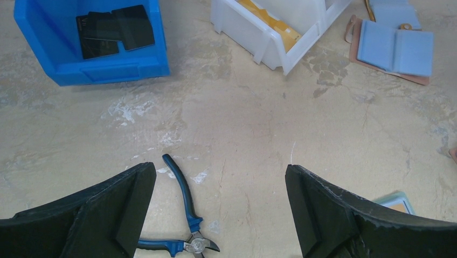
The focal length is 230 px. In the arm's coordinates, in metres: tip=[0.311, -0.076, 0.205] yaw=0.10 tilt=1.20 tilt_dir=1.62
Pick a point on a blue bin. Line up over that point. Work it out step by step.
Blue bin: pixel (44, 17)
Going straight down, the gripper lands at: (209, 194)
Error right in the image ≈ -0.216 m
Error up in the image ≈ 0.204 m
Image right, in the arm's axes = (cos(yaw), sin(yaw)) = (cos(0.10), sin(0.10)) = (0.995, 0.100)
Image up, in the arm's axes = (-sin(yaw), cos(yaw)) = (-0.100, 0.995)
Move = error right × image right + error up × image up = -0.216 × (0.995, 0.100) + 0.204 × (-0.100, 0.995) = (-0.235, 0.181) m
New position = tip + move = (0.311, -0.076) + (-0.235, 0.181) = (0.076, 0.105) m
Distance to move = √((-0.235)² + 0.181²) = 0.297 m
Lined up already (within 0.02 m)? 0.297 ≥ 0.02, so no
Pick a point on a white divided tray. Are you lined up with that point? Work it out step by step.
White divided tray: pixel (310, 15)
Going straight down, the gripper lands at: (209, 194)
Error right in the image ≈ 0.159 m
Error up in the image ≈ 0.293 m
Image right, in the arm's axes = (cos(yaw), sin(yaw)) = (cos(0.10), sin(0.10)) = (0.995, 0.100)
Image up, in the arm's axes = (-sin(yaw), cos(yaw)) = (-0.100, 0.995)
Move = error right × image right + error up × image up = 0.159 × (0.995, 0.100) + 0.293 × (-0.100, 0.995) = (0.129, 0.307) m
New position = tip + move = (0.311, -0.076) + (0.129, 0.307) = (0.440, 0.231) m
Distance to move = √(0.129² + 0.307²) = 0.333 m
Lined up (within 0.02 m)? 0.333 ≥ 0.02, so no
